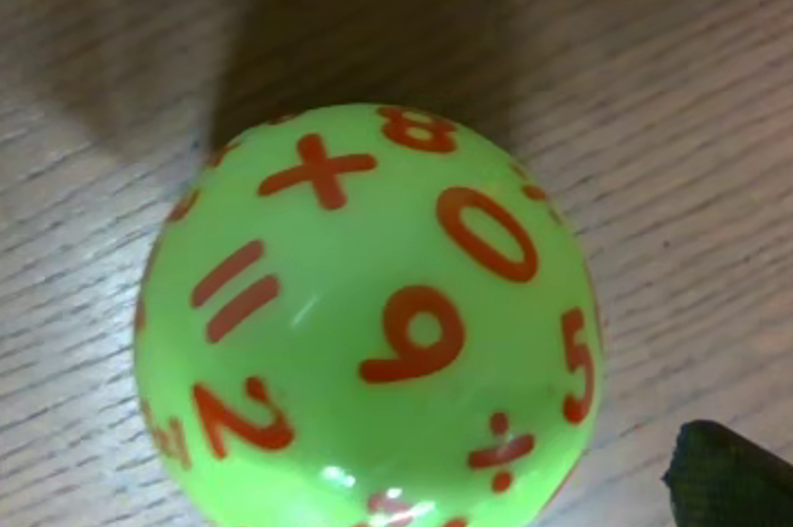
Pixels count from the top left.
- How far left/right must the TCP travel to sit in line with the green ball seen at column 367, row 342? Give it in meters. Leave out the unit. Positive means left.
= -0.005
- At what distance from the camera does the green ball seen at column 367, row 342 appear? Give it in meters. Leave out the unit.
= 0.075
